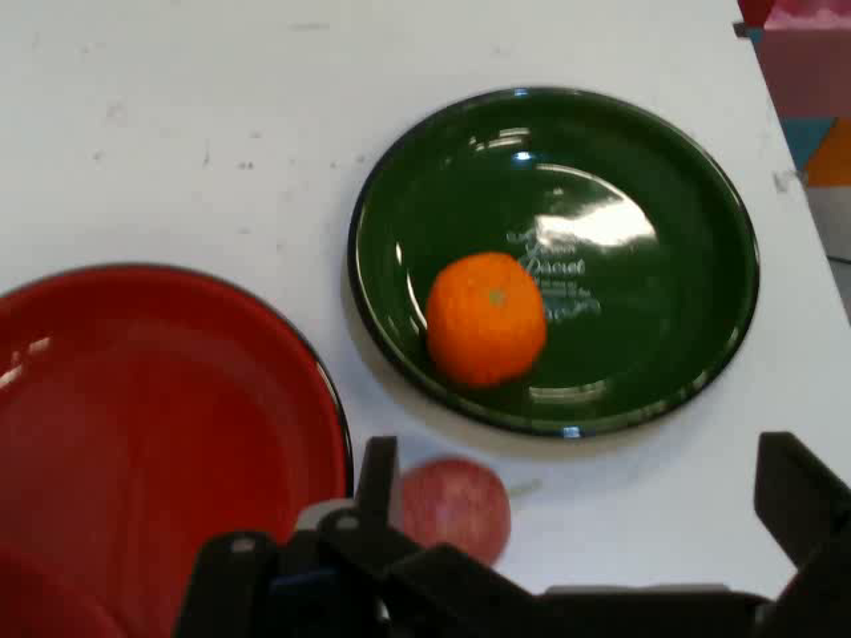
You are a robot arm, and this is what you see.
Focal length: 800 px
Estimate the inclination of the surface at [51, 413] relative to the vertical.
about 84 deg

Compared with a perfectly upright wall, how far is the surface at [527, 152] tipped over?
about 69 deg

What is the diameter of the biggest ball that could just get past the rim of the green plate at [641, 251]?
about 0.215 metres

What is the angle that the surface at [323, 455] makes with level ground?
about 49 deg

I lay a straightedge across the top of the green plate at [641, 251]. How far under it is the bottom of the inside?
about 0.029 metres

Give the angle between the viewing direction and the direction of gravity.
about 28 deg

